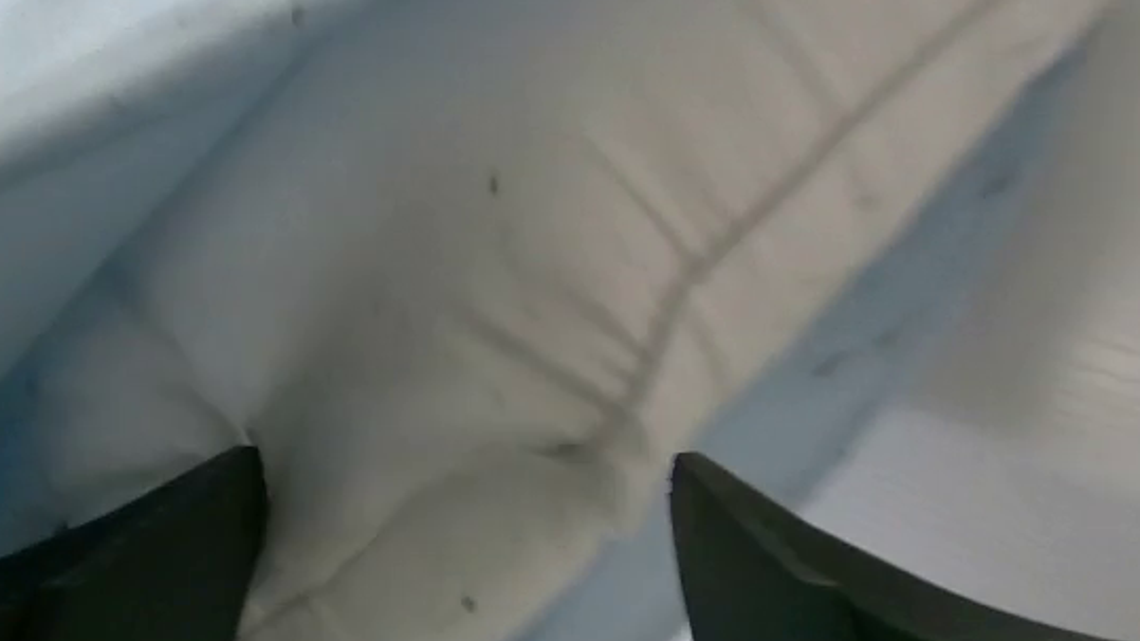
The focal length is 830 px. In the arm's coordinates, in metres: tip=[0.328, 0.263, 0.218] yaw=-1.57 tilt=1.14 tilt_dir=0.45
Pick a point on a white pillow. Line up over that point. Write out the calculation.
White pillow: pixel (500, 348)
Where the gripper would land: (464, 468)
Error right in the picture ≈ 0.013 m
Error up in the picture ≈ 0.021 m
Picture right, in the arm's axes = (cos(yaw), sin(yaw)) = (cos(-1.57), sin(-1.57)) = (0.001, -1.000)
Picture up, in the arm's axes = (-sin(yaw), cos(yaw)) = (1.000, 0.001)
Move = error right × picture right + error up × picture up = 0.013 × (0.001, -1.000) + 0.021 × (1.000, 0.001) = (0.021, -0.013) m
Target = tip + move = (0.328, 0.263) + (0.021, -0.013) = (0.349, 0.250) m
Length of the move = √(0.021² + (-0.013)²) = 0.025 m
Lined up already (within 0.02 m)? 0.025 ≥ 0.02, so no
